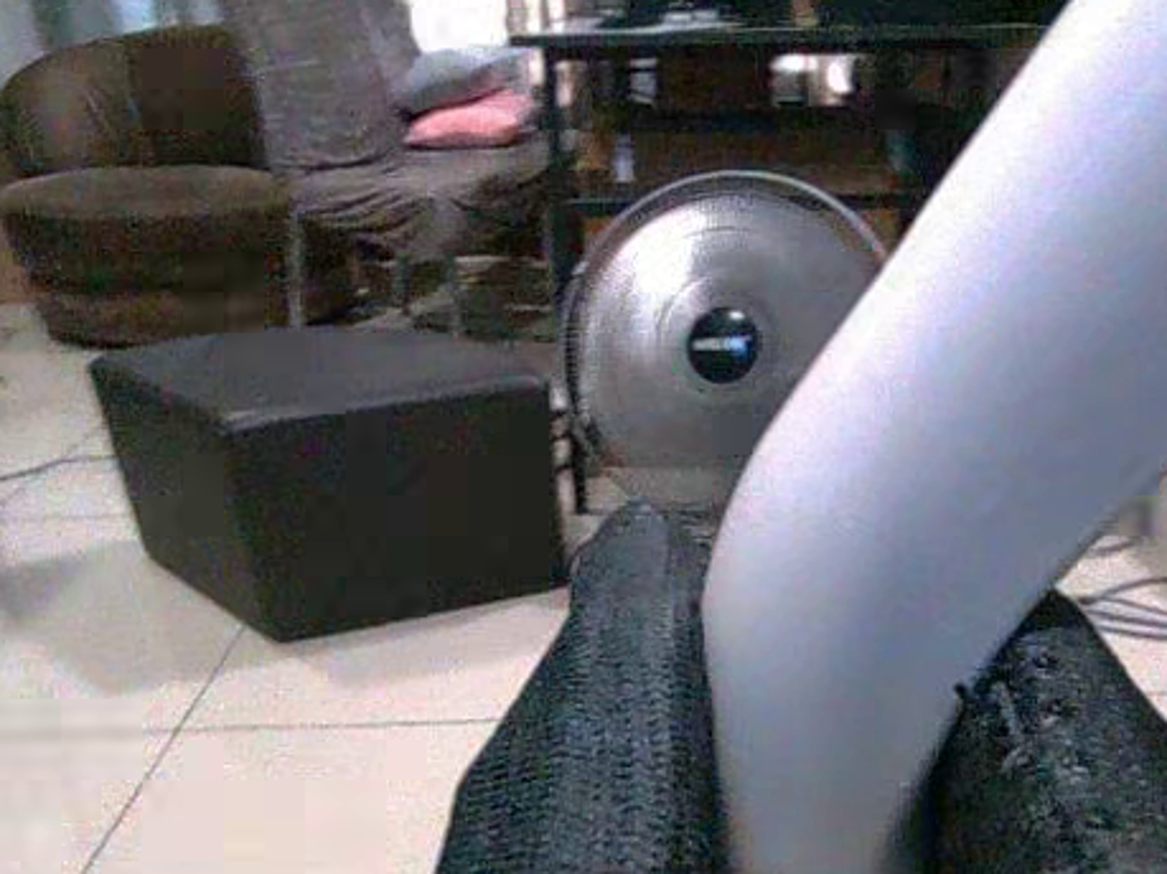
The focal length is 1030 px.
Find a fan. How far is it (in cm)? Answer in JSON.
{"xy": [715, 290], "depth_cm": 118.0}
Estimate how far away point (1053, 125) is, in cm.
6.4
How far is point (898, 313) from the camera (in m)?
0.068
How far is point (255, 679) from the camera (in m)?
1.092
